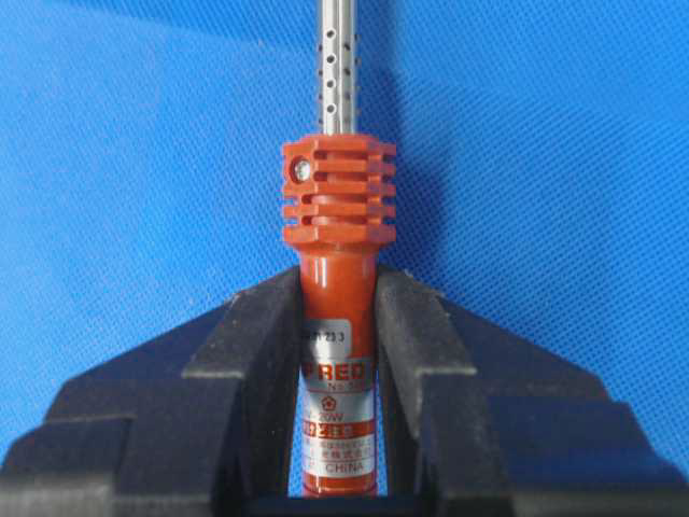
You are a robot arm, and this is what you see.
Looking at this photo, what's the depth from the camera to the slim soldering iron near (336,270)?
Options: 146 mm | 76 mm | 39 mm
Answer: 146 mm
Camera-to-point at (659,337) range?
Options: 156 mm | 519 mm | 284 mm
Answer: 156 mm
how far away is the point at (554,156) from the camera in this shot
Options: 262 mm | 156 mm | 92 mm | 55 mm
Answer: 156 mm
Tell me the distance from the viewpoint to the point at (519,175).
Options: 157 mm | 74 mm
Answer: 157 mm
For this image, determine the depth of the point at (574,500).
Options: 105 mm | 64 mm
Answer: 64 mm
